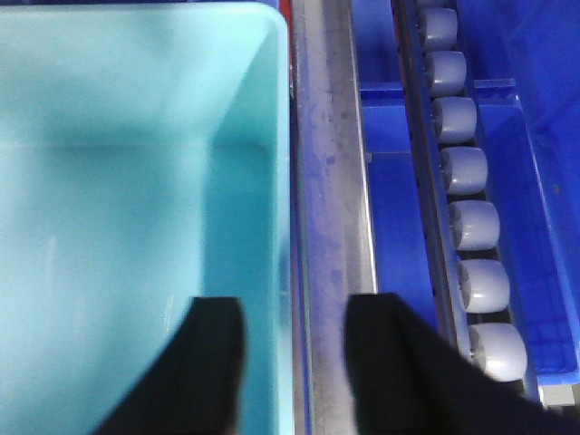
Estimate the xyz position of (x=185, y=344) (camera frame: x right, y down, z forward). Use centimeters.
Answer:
(-2.1, 2.9, 9.1)

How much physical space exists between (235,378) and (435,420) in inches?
1.47

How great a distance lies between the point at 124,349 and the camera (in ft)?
0.798

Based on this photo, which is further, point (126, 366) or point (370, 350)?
point (126, 366)

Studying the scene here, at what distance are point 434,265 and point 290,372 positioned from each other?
154mm

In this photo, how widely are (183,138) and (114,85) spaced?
5.0 centimetres

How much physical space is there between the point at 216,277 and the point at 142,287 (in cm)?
4.0

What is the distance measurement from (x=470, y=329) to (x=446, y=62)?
0.173m

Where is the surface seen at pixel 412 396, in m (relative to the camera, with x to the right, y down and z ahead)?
(0.021, 0.034, 0.080)

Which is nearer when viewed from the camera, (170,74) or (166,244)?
(170,74)

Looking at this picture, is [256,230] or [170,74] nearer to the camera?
[170,74]

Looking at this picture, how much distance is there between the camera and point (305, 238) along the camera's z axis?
0.796 feet

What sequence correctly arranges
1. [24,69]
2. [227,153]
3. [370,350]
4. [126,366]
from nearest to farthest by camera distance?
[370,350] → [24,69] → [126,366] → [227,153]

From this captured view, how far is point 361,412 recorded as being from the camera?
0.082 meters

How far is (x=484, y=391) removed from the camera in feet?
0.243

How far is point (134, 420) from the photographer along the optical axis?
2.78 inches

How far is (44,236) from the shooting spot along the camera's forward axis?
259mm

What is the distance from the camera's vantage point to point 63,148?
275 mm

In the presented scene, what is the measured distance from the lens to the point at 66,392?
0.239 m

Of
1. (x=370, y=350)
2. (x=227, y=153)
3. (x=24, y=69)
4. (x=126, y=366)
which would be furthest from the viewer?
(x=227, y=153)

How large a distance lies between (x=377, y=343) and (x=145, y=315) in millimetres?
183

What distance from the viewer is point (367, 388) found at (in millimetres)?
85

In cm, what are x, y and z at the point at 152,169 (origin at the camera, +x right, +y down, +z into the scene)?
(-8.3, -2.1, 27.3)
